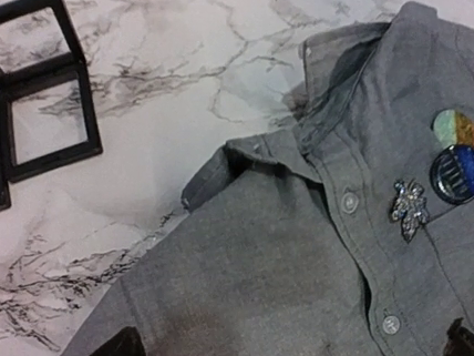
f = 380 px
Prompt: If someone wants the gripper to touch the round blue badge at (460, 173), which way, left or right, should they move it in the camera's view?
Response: right

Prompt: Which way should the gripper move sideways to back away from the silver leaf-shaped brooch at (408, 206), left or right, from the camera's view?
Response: left

